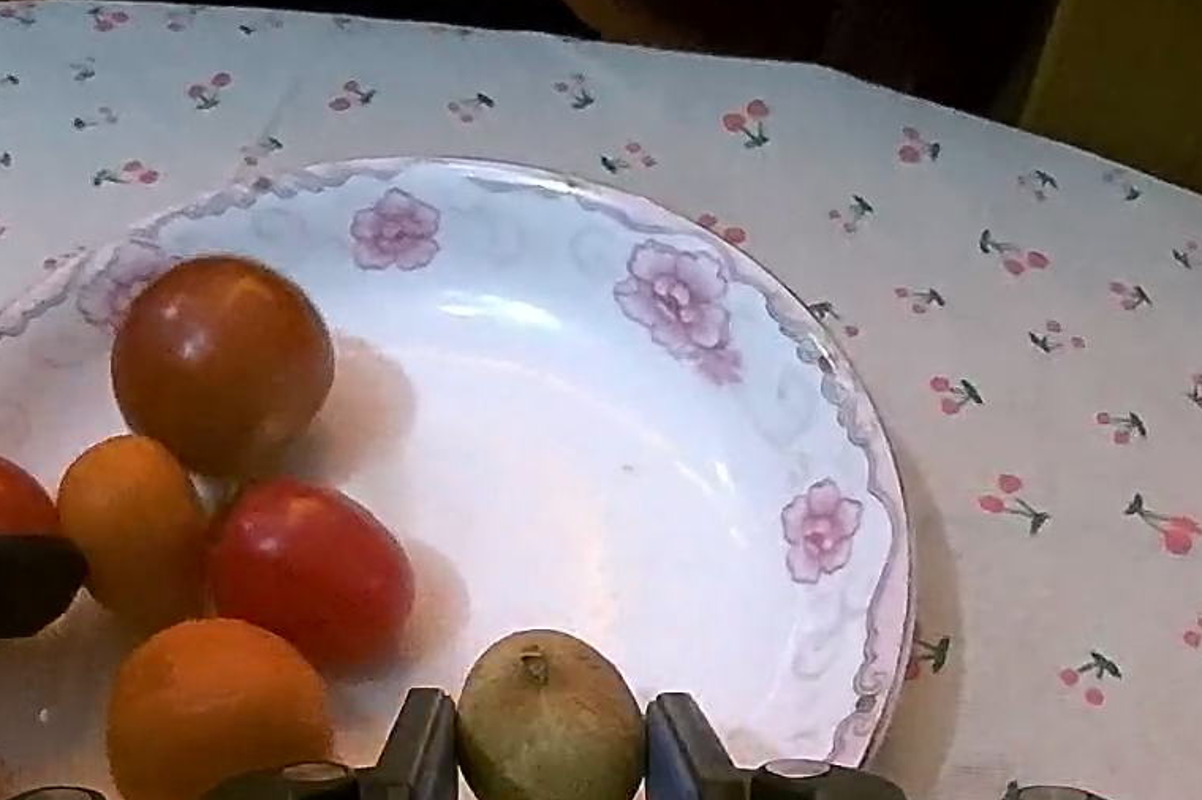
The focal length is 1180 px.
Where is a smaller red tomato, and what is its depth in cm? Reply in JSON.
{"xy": [309, 569], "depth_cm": 18.3}
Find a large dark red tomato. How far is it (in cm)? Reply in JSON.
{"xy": [222, 364], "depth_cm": 19.9}
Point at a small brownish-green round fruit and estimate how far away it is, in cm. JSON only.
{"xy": [546, 735], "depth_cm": 13.2}
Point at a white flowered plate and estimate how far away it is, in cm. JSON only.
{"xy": [597, 400], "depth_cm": 23.4}
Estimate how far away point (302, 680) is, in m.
0.166
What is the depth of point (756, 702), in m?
0.183
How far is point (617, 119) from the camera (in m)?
0.308
